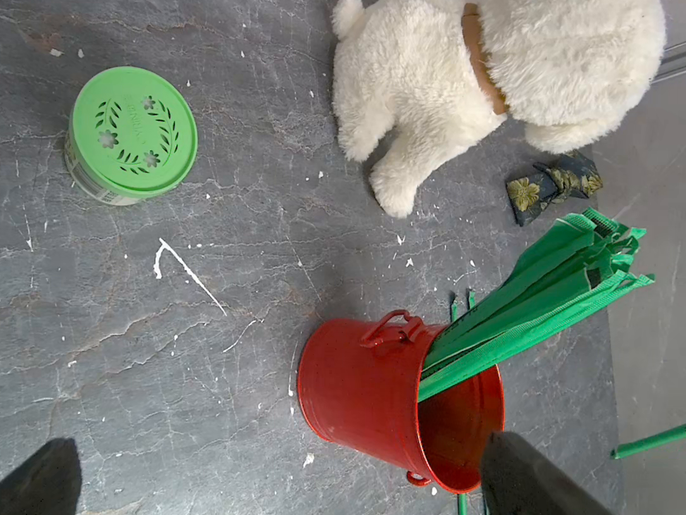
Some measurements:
distance from the green-lidded jar seen at (129,144) to the small dark floral pouch seen at (564,179) (cm) ... 58.0
the green-lidded jar vs the small dark floral pouch nearer ... green-lidded jar
the green-lidded jar - width (cm) ... 6.8
